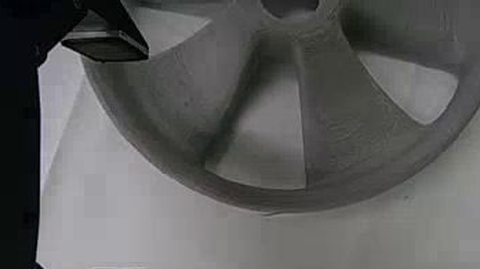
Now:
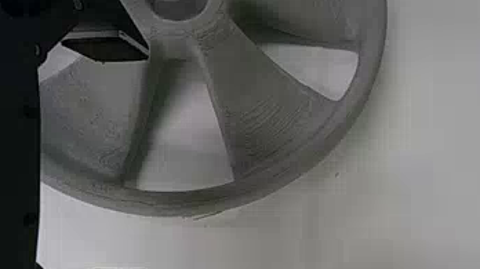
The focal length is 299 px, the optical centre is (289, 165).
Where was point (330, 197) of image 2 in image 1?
[395, 222]
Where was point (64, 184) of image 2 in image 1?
[156, 160]
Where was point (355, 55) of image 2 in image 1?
[455, 80]
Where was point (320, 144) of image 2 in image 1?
[403, 171]
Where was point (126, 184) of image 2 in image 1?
[205, 166]
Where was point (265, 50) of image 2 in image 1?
[362, 59]
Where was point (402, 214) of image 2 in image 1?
[467, 256]
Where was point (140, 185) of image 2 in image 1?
[218, 171]
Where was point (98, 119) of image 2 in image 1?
[193, 102]
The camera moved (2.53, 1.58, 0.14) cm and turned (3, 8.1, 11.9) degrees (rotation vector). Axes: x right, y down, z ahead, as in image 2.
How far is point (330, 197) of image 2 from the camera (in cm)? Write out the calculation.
In image 1: (395, 222)
Lens distortion: small
Corrected for the turn = (395, 222) rotated by (-3, -8.1, -11.9) degrees = (361, 217)
Parallax in x = 361 - 330 = 31 px
Pixels from centre = 361 - 289 = 72 px
Depth = (focal length * move right - pixels from centre * move ahead) / parallax = (299 * 2.53 - 72 * 0.14) / 31 = (756.47 - 10.08) / 31 = 746.39 / 31 = 24.1 cm
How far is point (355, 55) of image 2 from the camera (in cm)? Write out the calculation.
In image 1: (455, 80)
Lens distortion: small
Corrected for the turn = (455, 80) rotated by (-3, -8.1, -11.9) degrees = (384, 75)
Parallax in x = 384 - 355 = 29 px
Pixels from centre = 384 - 289 = 95 px
Depth = (focal length * move right - pixels from centre * move ahead) / parallax = (299 * 2.53 - 95 * 0.14) / 29 = (756.47 - 13.3) / 29 = 743.17 / 29 = 25.6 cm
